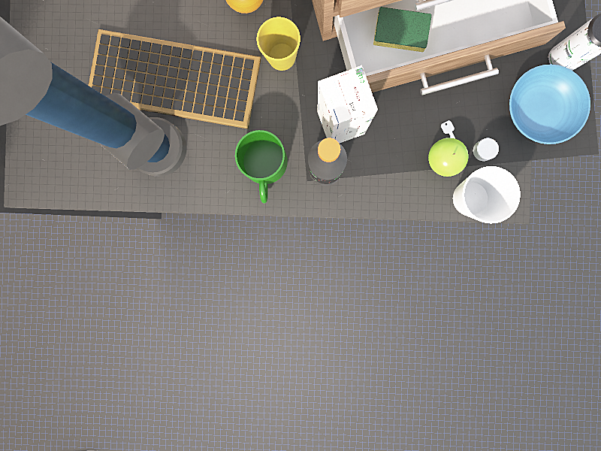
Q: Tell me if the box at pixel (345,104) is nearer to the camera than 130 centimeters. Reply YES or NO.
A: YES.
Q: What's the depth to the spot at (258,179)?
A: 79.0 centimeters.
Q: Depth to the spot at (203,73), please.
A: 85.6 centimeters.
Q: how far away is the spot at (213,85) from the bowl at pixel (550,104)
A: 60.3 centimeters.
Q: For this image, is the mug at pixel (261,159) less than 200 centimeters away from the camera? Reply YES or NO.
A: YES.
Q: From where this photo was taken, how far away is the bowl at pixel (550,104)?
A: 84.9 centimeters.
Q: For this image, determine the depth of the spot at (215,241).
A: 178.5 centimeters.
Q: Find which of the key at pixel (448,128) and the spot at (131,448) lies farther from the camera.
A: The spot at (131,448).
